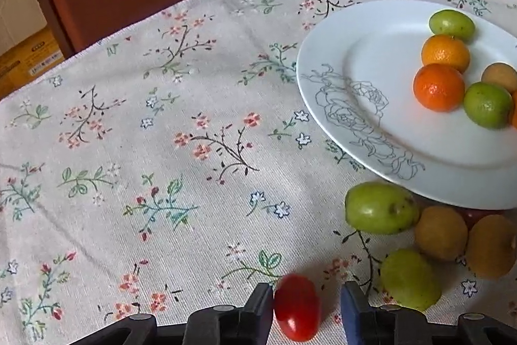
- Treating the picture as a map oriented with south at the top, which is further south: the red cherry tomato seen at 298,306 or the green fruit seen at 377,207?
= the green fruit
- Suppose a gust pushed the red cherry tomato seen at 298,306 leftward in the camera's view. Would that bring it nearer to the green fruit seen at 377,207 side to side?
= no
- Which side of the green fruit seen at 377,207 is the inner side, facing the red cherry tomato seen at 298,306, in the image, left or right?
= left
